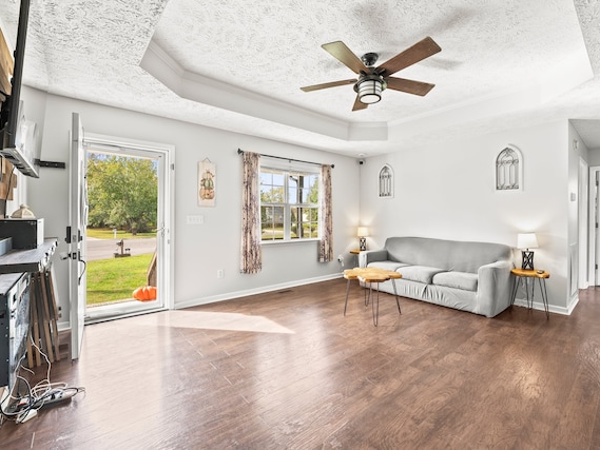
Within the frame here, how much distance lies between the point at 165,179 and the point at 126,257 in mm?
1963

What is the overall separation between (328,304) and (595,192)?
5116 millimetres

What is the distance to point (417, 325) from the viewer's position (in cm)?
352

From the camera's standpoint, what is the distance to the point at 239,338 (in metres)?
3.19

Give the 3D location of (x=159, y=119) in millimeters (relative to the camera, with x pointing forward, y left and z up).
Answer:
(4060, 1791, 1350)

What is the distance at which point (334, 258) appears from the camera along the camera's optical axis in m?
6.17

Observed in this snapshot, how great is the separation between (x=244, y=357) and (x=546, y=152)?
14.9 feet

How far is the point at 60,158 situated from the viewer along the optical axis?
3413 millimetres

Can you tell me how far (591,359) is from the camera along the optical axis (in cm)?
260

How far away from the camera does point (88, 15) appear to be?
2.07 metres

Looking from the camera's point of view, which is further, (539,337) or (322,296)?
(322,296)

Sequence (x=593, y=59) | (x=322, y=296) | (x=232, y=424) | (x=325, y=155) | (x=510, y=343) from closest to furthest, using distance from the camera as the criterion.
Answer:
1. (x=232, y=424)
2. (x=593, y=59)
3. (x=510, y=343)
4. (x=322, y=296)
5. (x=325, y=155)

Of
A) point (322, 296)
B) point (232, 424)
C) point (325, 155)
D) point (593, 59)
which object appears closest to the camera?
point (232, 424)

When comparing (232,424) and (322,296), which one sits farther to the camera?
(322,296)

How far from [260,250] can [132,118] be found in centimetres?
250

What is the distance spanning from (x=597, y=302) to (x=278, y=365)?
476cm

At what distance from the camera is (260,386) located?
230cm

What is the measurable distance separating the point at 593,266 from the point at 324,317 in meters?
5.15

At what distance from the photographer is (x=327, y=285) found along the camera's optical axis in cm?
562

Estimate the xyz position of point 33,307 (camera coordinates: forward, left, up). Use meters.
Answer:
(2.74, 2.27, -0.70)

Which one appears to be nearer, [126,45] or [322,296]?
[126,45]

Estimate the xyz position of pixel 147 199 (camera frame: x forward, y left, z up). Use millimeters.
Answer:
(4692, 2254, 372)

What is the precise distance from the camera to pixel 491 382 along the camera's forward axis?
2.28 m
